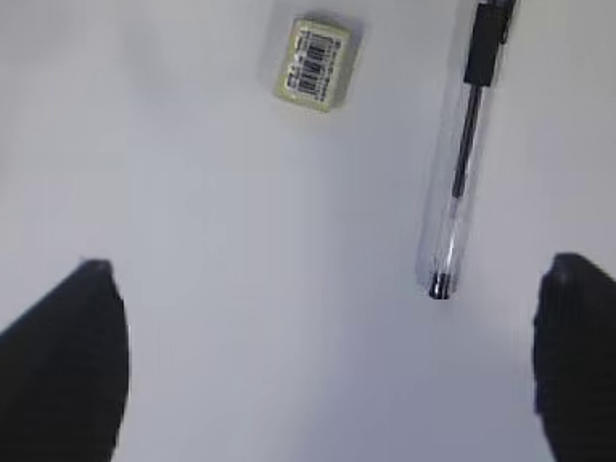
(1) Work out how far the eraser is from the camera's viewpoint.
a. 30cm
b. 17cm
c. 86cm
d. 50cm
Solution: a. 30cm
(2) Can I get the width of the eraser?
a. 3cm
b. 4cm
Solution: a. 3cm
